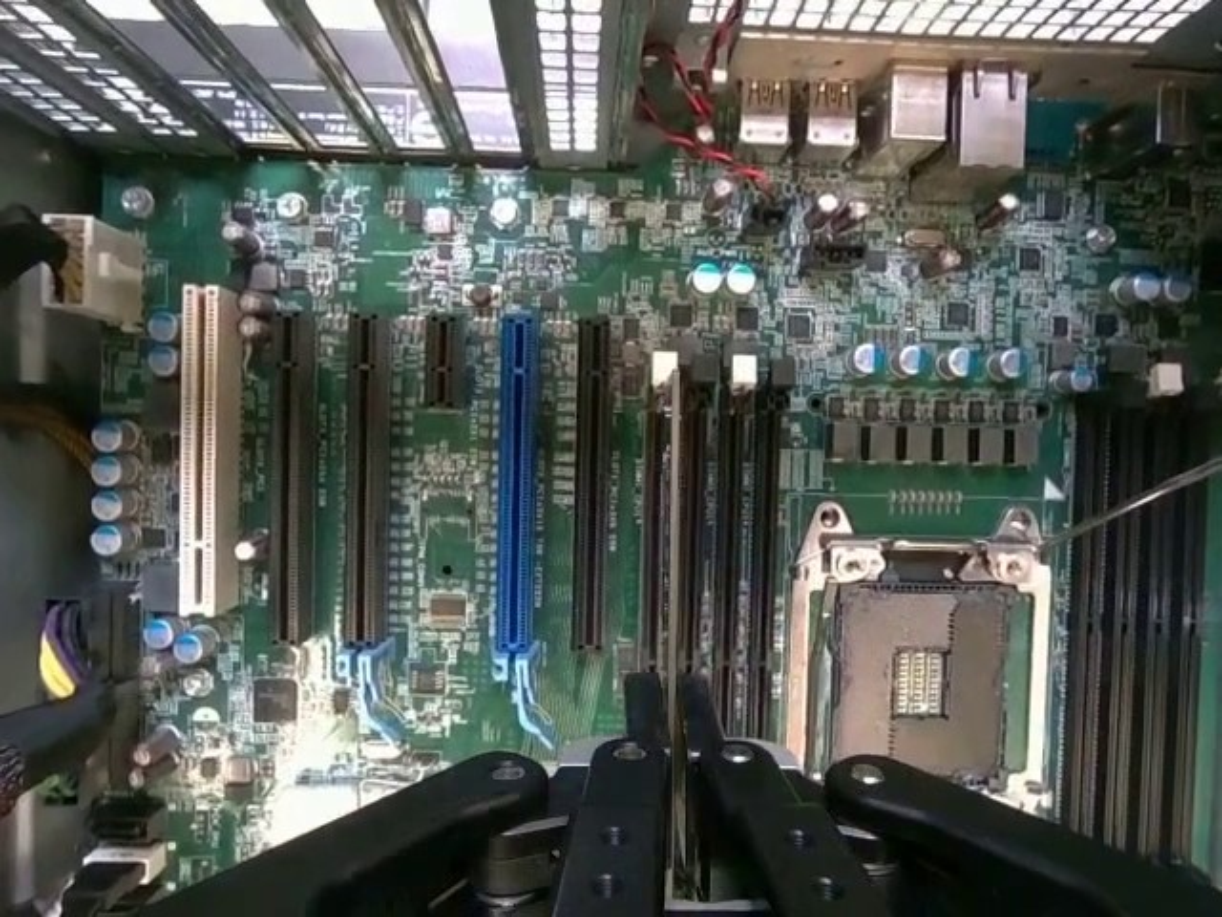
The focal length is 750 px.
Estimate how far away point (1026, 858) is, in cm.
8.1
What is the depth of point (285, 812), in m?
0.21
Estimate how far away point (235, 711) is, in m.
0.21
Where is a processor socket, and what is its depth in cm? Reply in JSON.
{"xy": [917, 652], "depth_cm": 21.5}
